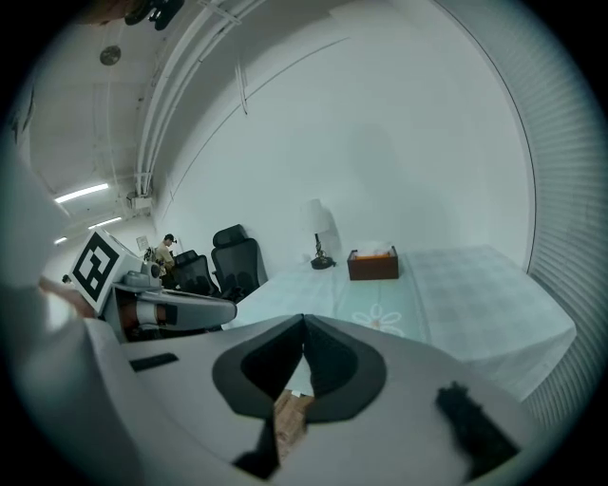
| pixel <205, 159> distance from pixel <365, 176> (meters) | 1.61 |
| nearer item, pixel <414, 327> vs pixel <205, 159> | pixel <414, 327> |
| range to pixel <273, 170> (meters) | 0.91 |
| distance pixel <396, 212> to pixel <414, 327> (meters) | 0.55 |
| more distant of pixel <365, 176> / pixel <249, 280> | pixel <249, 280> |
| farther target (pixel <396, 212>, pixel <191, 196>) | pixel <191, 196> |
